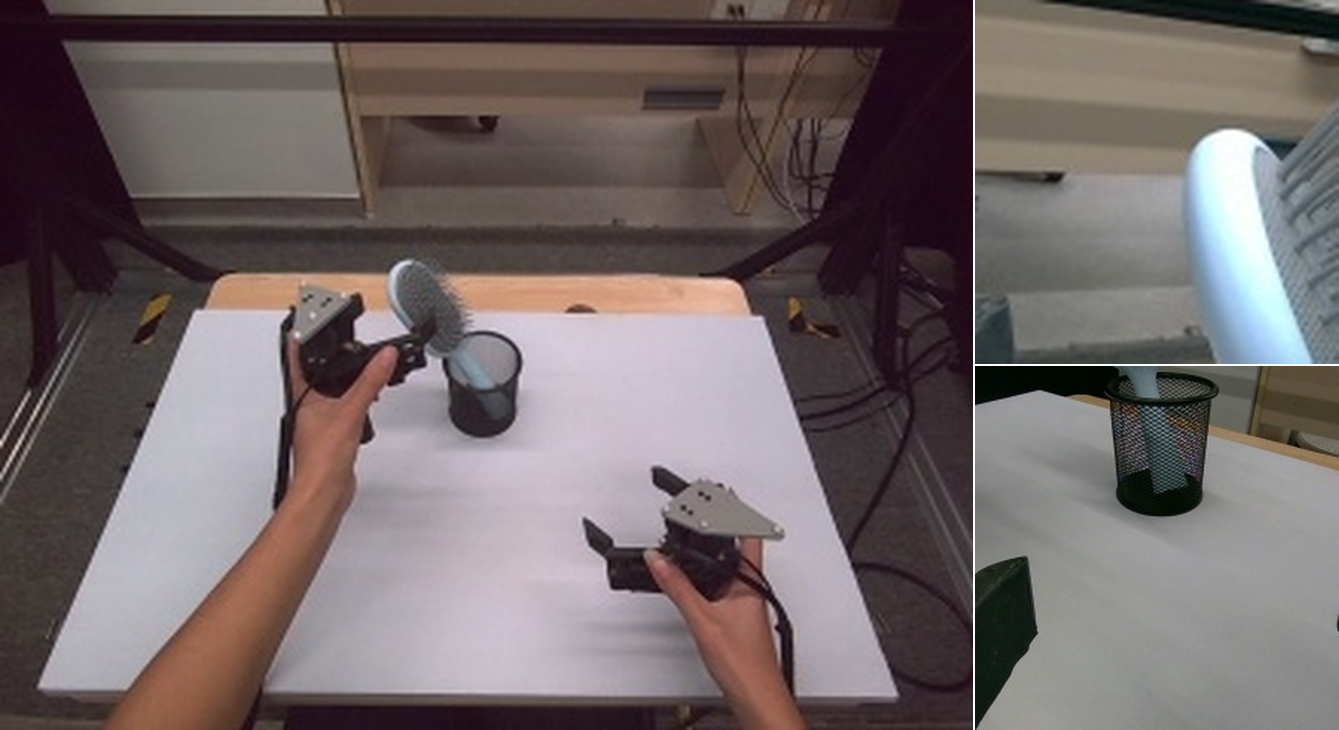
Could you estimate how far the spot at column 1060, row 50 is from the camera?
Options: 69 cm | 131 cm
131 cm

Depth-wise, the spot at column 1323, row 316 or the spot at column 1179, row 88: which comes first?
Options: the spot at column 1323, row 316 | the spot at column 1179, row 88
the spot at column 1323, row 316

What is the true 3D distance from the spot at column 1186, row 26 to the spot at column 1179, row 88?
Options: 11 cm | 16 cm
11 cm

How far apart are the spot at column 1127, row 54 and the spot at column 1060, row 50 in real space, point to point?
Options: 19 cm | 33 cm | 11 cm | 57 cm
11 cm

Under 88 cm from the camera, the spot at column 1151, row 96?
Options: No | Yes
No

